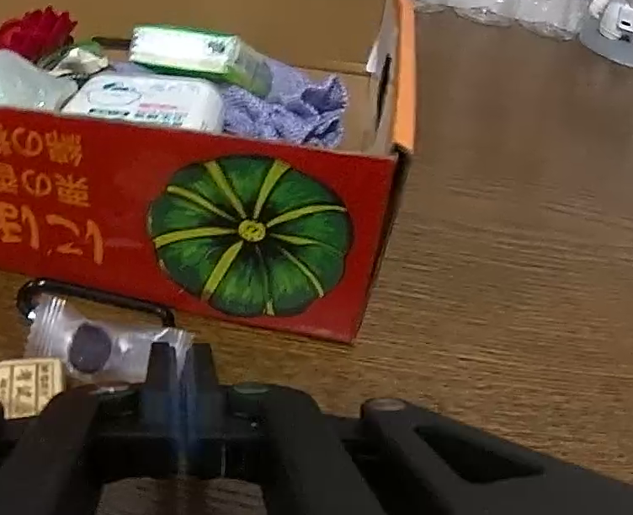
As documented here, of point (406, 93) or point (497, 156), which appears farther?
point (497, 156)

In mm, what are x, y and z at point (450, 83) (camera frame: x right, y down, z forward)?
(91, -110, 394)

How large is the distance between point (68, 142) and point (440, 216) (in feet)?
0.537

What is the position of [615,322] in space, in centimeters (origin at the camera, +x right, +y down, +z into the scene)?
(12.1, 2.7, 23.0)

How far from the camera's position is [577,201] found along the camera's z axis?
0.971 ft

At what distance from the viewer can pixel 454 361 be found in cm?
20.5

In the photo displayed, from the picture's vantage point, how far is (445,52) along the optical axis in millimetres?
443

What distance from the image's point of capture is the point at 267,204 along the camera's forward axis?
170 mm

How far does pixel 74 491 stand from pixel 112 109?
176mm

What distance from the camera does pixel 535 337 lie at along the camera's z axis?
0.218 meters

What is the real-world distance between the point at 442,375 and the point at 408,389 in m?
0.014

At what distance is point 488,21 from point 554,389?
1.353 ft

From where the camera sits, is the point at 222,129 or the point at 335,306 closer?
the point at 335,306

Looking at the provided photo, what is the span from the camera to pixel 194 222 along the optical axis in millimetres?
178

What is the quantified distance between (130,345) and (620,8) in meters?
0.513

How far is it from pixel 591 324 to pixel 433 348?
7.1cm

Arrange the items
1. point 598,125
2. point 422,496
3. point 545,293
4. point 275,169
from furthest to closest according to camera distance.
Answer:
1. point 598,125
2. point 545,293
3. point 275,169
4. point 422,496

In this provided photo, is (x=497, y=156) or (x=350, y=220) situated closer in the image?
(x=350, y=220)

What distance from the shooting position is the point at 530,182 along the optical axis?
11.97 inches

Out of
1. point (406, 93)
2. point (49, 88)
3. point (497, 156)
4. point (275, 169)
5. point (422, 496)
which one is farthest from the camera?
point (497, 156)

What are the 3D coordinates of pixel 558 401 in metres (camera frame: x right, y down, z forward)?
(0.082, 0.048, 0.195)

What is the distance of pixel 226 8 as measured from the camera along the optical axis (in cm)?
35.7

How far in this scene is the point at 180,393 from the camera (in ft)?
0.329
